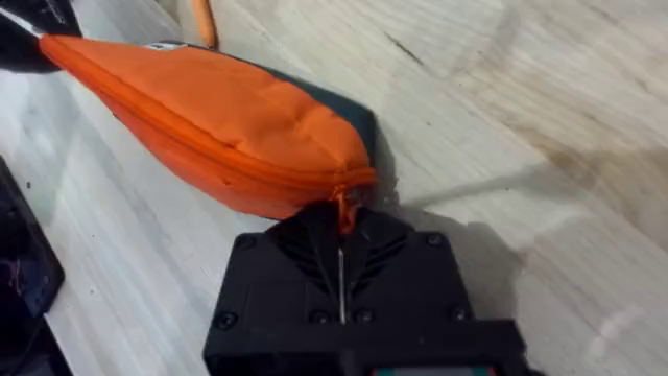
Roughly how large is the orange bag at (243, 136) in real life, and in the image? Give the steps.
True size ≈ 17.0 cm
Edge pixels: (84, 83), (374, 180)
Size in pixels = √((374 − 84)² + (180 − 83)²) = 306 px
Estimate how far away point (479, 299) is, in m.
0.20
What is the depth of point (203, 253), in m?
0.30
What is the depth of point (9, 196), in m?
0.43
